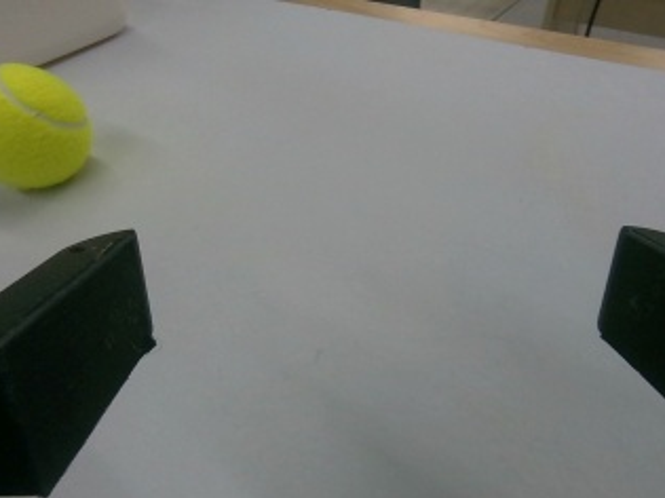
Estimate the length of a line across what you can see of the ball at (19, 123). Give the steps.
True size ~ 6.4 cm
Edges: (19, 64), (19, 188)
Size in the image = 188 - 64 = 124 px
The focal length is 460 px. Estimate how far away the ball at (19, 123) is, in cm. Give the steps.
Distance from the camera = focal length * true size / size in the image = 460 * 6.4 / 124 = 23.7 cm
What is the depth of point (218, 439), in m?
0.159
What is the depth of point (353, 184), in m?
0.259
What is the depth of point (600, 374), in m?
0.172
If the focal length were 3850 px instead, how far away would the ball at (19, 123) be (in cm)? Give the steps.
Distance from the camera = focal length * true size / size in the image = 3850 * 6.4 / 124 = 198.7 cm
